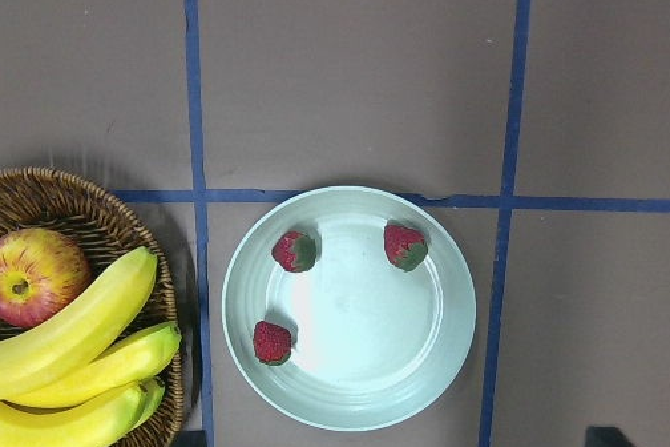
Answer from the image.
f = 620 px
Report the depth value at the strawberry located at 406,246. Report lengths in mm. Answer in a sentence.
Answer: The range from the camera to the strawberry located at 406,246 is 449mm.
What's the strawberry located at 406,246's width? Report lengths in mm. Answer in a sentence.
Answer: The strawberry located at 406,246 has a width of 31mm.
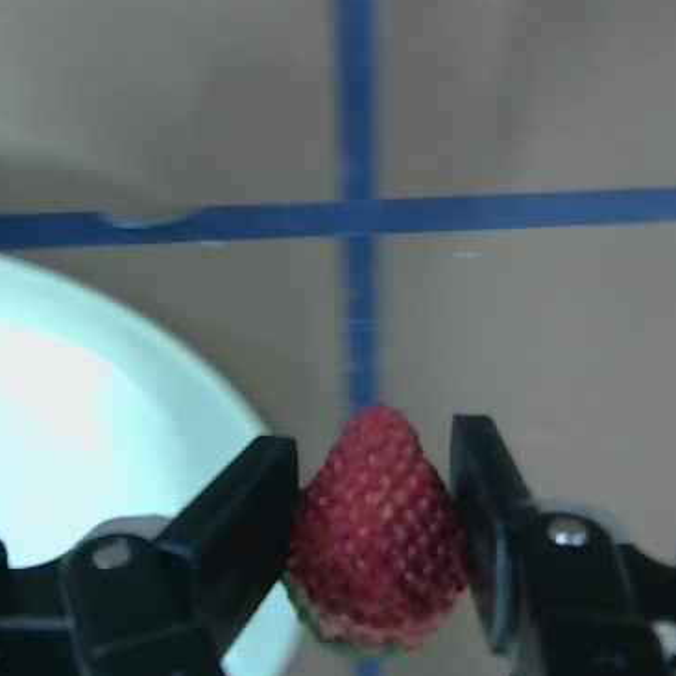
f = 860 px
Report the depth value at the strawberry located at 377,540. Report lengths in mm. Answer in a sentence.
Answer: The range from the camera to the strawberry located at 377,540 is 129mm.
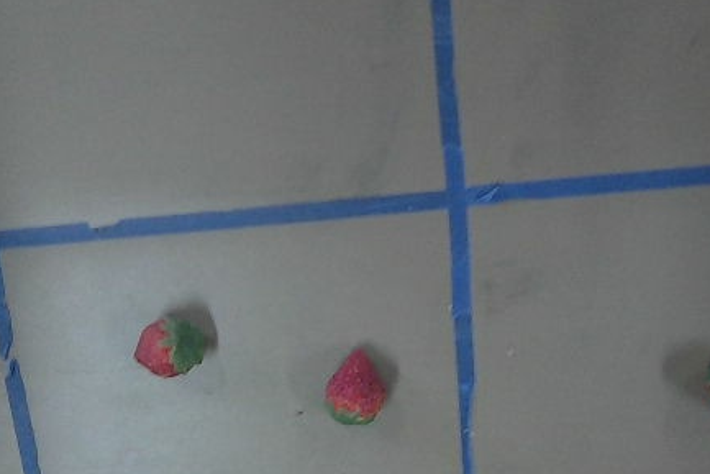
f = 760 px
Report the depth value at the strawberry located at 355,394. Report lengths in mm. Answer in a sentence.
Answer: The range from the camera to the strawberry located at 355,394 is 391mm.
